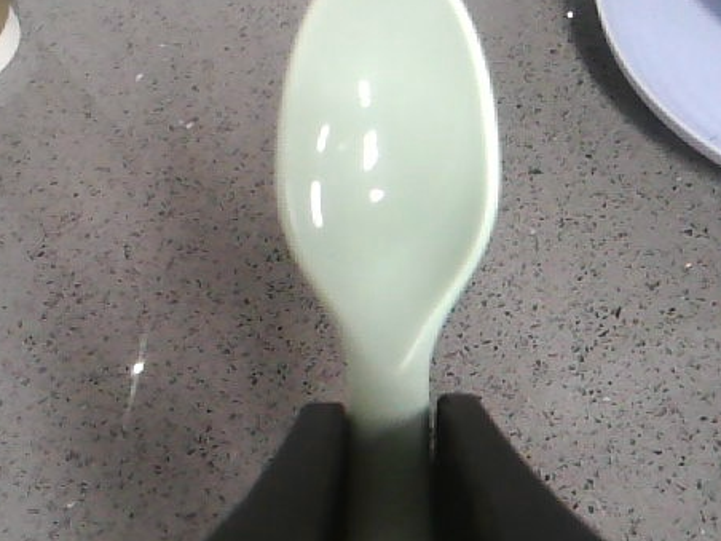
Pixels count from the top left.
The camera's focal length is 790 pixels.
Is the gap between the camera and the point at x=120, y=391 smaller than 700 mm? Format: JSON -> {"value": true}
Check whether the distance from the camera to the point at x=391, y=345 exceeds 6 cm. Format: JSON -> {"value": true}
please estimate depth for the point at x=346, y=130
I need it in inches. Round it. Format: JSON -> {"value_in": 5}
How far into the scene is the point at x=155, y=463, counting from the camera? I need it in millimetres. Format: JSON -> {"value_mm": 295}
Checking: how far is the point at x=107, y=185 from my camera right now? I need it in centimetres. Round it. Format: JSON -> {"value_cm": 35}
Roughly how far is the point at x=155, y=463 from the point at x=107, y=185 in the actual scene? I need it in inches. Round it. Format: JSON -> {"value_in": 5}
